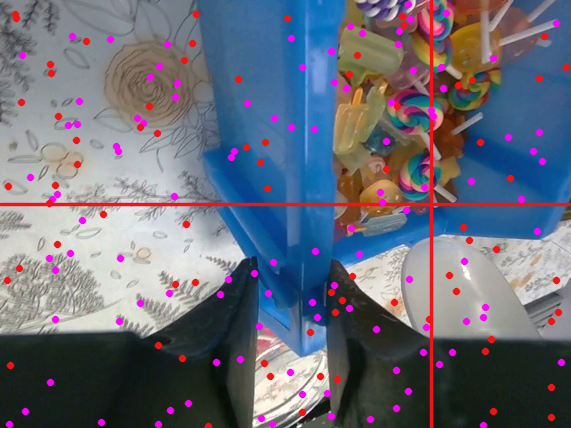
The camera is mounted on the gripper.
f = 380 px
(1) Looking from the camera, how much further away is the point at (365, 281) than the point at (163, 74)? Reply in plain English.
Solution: The additional distance from the camera to the point at (365, 281), beyond the point at (163, 74), is 0.171 meters.
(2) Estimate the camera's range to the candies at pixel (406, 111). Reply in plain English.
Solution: The range from the camera to the candies at pixel (406, 111) is 0.181 meters.
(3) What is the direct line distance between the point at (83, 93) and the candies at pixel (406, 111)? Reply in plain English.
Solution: Measured point to point, the point at (83, 93) and the candies at pixel (406, 111) are 0.144 meters apart.
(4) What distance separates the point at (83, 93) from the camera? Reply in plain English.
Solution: The range from the camera to the point at (83, 93) is 0.165 meters.
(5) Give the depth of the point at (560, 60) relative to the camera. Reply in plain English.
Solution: The z-distance from the camera to the point at (560, 60) is 0.162 meters.
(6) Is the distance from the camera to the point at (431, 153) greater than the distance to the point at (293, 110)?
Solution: Yes
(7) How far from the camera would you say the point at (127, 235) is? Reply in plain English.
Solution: The point at (127, 235) is at a depth of 0.209 meters.
